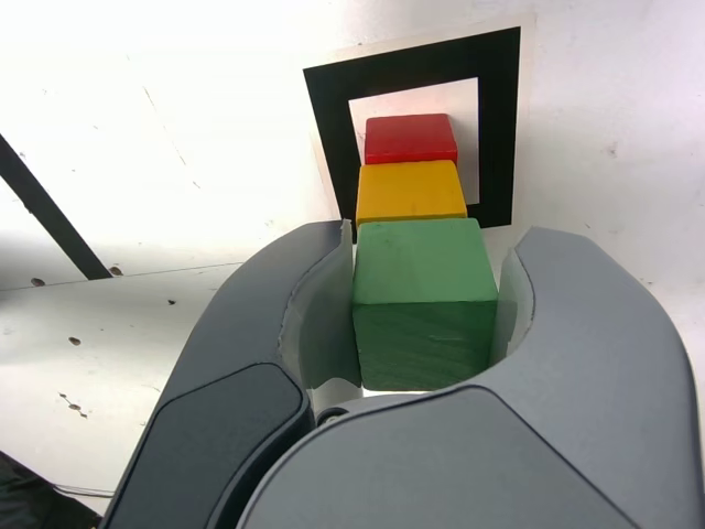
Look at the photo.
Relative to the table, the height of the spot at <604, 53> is 0 millimeters.
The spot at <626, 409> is 176 millimeters above the table.
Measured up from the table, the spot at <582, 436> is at 180 millimeters.
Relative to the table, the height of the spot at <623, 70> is 0 millimeters.
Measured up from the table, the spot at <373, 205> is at 76 millimeters.
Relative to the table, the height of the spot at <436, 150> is 37 millimeters.
